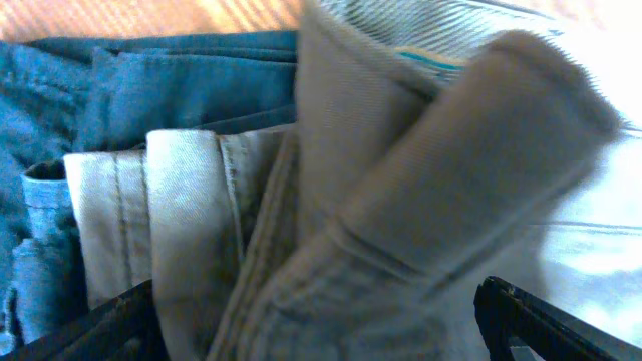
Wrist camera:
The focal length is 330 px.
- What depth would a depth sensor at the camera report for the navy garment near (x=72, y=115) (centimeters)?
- 12.3 cm.
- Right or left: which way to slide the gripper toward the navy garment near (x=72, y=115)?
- Left.
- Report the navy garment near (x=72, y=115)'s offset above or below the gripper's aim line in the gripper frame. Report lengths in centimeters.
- Up 4.0 cm.
